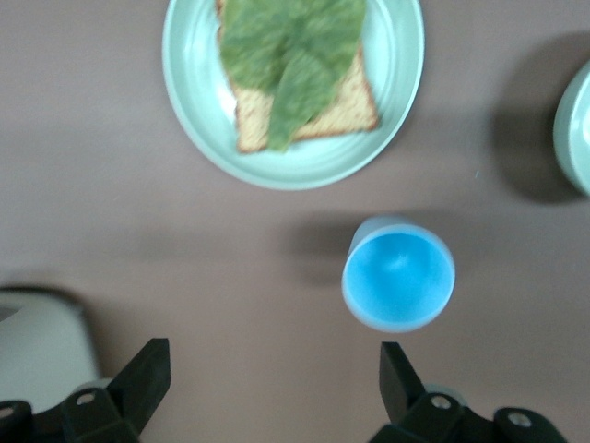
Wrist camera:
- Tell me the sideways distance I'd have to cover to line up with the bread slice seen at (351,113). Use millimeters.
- right 52mm
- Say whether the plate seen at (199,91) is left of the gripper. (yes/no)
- yes
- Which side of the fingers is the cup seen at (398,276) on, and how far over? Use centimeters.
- right 10.1cm
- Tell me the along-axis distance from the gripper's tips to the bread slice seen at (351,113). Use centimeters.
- 12.7cm
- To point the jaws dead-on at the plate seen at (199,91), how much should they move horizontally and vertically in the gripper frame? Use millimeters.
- left 71mm / up 161mm
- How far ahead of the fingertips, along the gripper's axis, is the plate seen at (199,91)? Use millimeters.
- 144mm
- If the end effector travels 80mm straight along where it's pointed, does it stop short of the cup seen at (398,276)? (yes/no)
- yes
